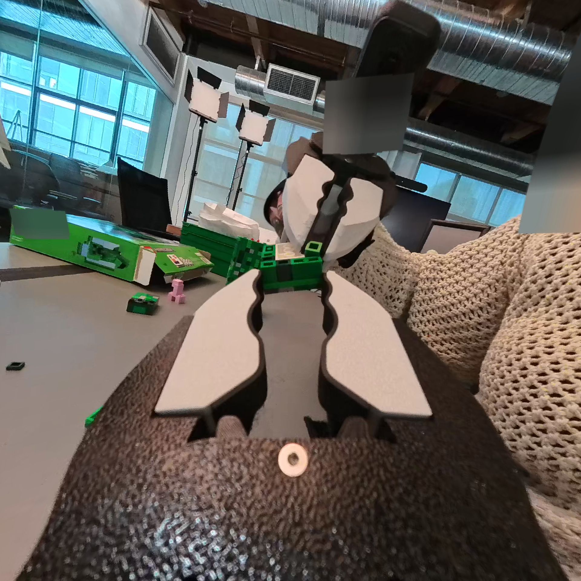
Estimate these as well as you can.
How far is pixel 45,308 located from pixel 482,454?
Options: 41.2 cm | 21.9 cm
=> 41.2 cm
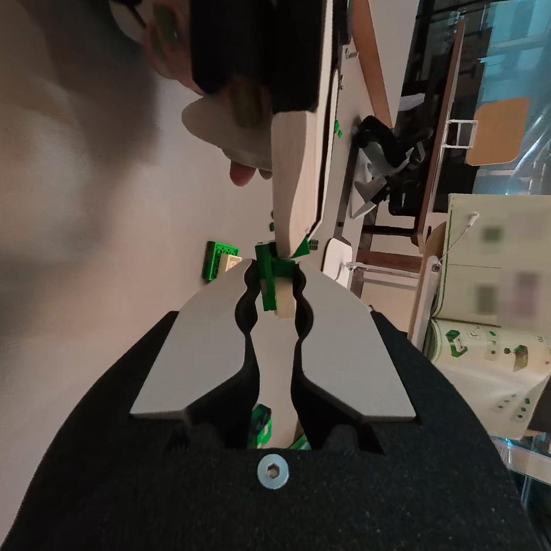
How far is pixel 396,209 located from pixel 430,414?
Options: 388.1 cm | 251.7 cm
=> 251.7 cm
